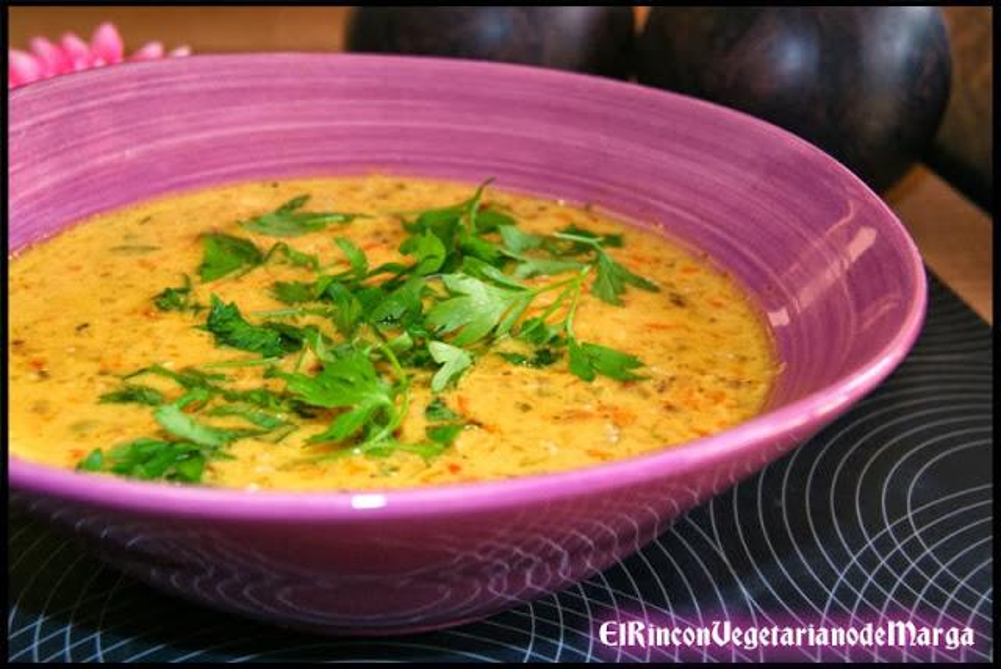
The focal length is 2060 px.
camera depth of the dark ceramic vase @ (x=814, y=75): 23.2 inches
